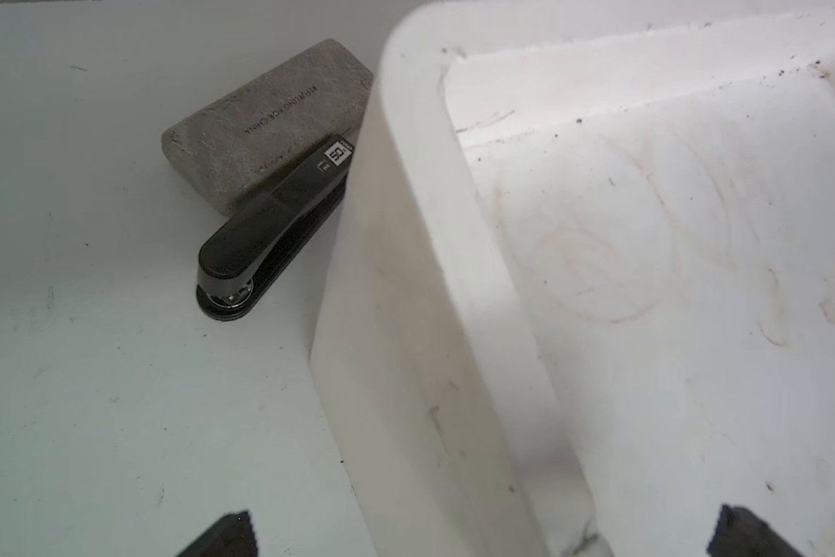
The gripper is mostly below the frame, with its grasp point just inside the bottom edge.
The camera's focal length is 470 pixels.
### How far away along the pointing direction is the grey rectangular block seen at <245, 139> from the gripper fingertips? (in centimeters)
27.8 centimeters

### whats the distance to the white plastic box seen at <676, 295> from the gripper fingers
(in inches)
3.7 inches

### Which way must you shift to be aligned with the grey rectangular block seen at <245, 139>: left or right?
Left

